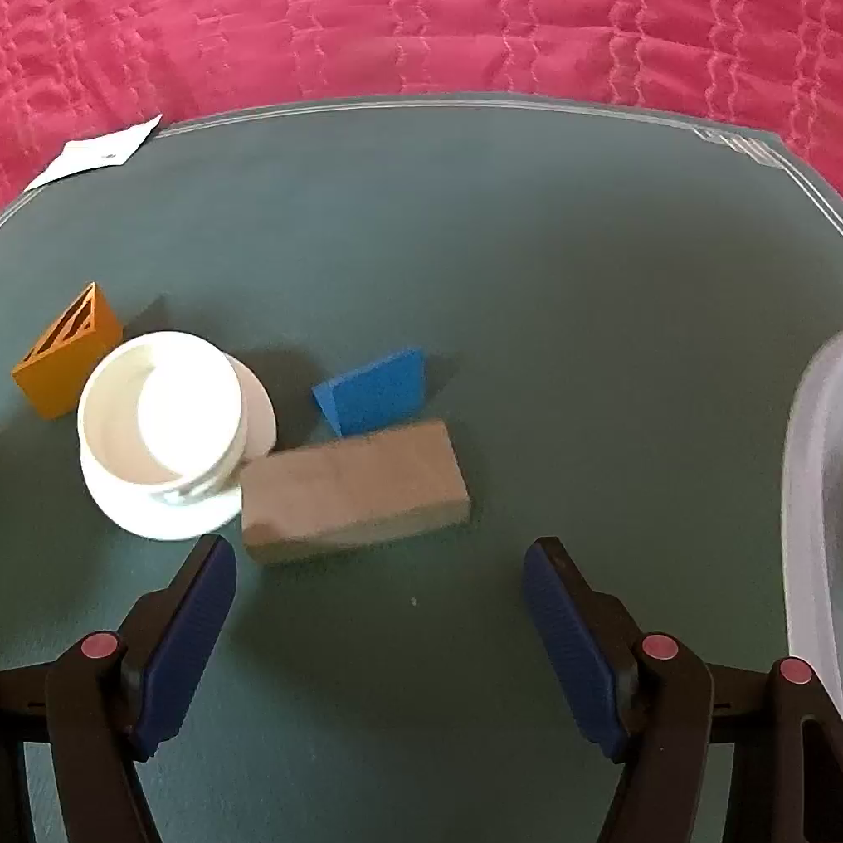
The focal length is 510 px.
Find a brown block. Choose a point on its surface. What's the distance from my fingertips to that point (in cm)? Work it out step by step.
Where the fingertips would meet: pixel (380, 548), depth ~ 12.9 cm
Brown block: pixel (391, 484), depth ~ 13.3 cm
Forward = object depth - fingertip depth = 13.3 - 12.9 = 0.4 cm
Right of the fingertips ~ 0.3 cm
Down from the fingertips ~ -1.6 cm
Straight-line distance = sqrt(forward**2 + right**2 + down**2) = sqrt(0.4**2 + 0.3**2 + (-1.6)**2) = 1.7 cm
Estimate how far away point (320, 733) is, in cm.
10.5
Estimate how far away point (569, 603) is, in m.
0.085
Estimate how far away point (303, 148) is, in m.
0.337
